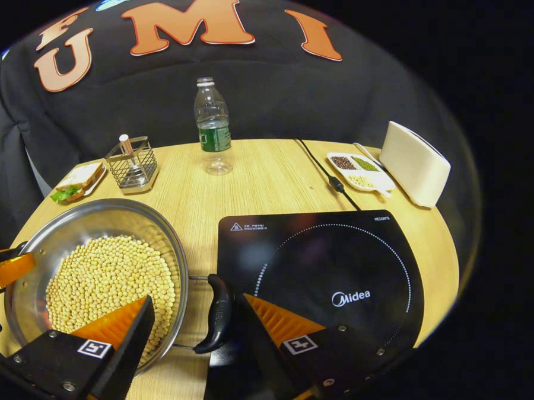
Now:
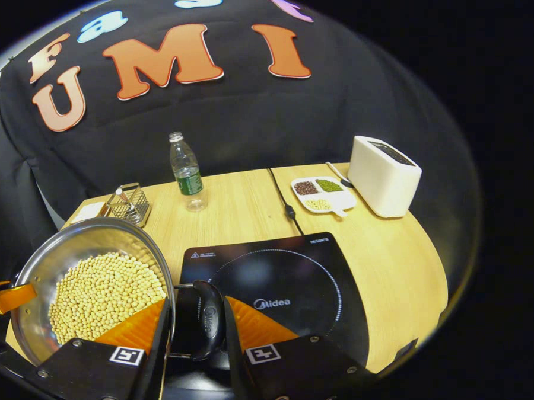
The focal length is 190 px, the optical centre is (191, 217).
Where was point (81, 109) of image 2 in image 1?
[85, 67]
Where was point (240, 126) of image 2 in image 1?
[268, 92]
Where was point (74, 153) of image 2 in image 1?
[71, 115]
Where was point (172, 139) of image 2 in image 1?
[200, 83]
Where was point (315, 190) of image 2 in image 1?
[353, 167]
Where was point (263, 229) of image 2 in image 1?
[307, 200]
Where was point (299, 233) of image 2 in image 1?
[353, 208]
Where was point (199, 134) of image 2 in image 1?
[220, 96]
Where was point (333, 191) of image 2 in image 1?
[370, 170]
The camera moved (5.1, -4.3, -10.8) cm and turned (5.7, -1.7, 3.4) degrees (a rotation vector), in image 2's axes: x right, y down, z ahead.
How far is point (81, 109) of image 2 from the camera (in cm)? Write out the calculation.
In image 1: (85, 67)
Lens distortion: too large to triangulate
Estimated depth ≈ 51.0 cm
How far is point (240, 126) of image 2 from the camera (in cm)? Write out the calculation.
In image 1: (268, 92)
Lens distortion: too large to triangulate
Estimated depth ≈ 55.0 cm
